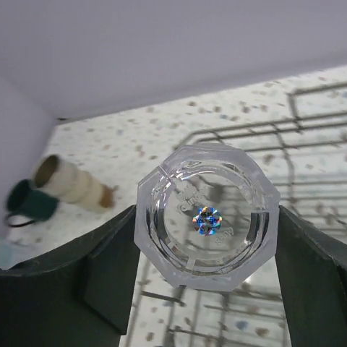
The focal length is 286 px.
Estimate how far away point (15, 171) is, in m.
0.830
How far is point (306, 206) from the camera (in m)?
0.466
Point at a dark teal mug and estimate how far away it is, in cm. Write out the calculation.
Location: (27, 203)
Edge pixels: (8, 195), (45, 220)
Span in pixels = √((45 - 8)² + (220 - 195)²) = 45 px
Actual span ≈ 10.8 cm
Depth = focal length · actual span / span in pixels = 286 · 10.8 / 45 = 68.6 cm
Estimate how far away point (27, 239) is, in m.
0.723
